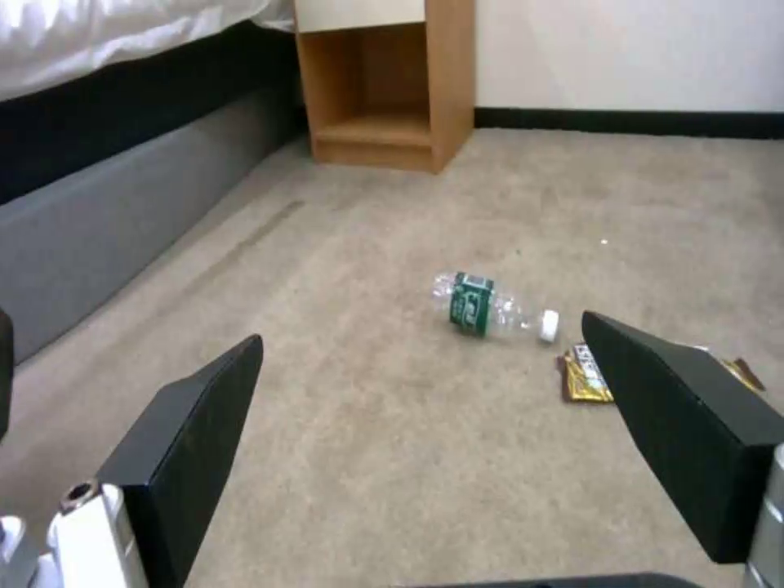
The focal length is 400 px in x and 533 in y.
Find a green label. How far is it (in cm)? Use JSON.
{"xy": [482, 304], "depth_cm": 56.1}
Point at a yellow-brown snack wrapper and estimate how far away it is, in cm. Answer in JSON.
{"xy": [586, 377], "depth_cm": 50.3}
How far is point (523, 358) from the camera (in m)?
0.553
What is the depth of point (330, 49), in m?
1.181
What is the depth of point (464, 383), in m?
0.535
